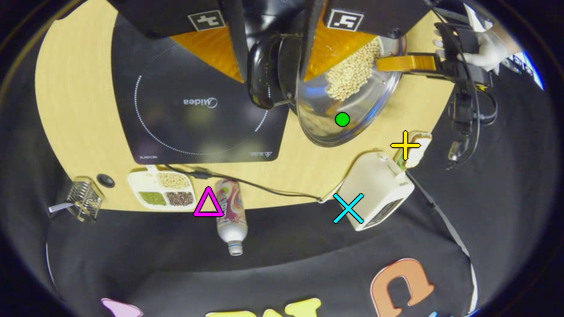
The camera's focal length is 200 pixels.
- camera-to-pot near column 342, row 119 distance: 0.275 meters
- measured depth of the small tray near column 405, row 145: 0.531 meters
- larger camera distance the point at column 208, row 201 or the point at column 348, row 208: the point at column 348, row 208
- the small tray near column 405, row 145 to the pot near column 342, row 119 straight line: 0.407 meters
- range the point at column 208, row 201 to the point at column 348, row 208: 0.426 meters
